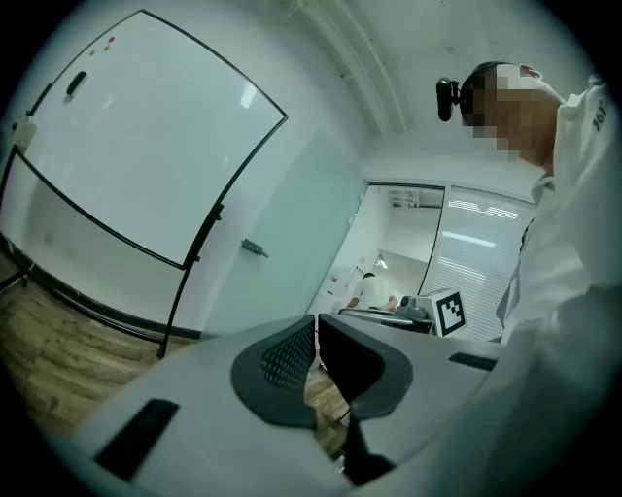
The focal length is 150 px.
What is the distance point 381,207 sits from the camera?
2.820 metres

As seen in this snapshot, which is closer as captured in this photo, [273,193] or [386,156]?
[273,193]

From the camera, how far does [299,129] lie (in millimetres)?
1168

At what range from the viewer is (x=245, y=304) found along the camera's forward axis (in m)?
1.205

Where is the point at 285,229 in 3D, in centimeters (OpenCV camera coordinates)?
(-23.4, -14.8, 127.1)

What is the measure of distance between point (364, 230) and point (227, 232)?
220.4cm

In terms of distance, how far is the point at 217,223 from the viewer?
0.975 meters

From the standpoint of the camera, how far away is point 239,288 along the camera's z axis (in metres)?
1.154

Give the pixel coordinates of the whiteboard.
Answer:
(125, 136)

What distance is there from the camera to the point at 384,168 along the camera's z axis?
1565 millimetres

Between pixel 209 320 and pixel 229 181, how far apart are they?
1.164 metres

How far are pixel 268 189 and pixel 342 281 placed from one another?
1.553 metres

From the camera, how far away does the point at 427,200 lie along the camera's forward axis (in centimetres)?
263.8

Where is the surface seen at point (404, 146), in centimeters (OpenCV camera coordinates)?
(120.7, -130.8, 150.1)

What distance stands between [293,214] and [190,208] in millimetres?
873

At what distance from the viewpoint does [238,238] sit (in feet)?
3.571

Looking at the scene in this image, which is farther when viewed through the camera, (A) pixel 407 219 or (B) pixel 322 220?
(A) pixel 407 219

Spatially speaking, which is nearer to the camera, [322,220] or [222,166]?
[222,166]
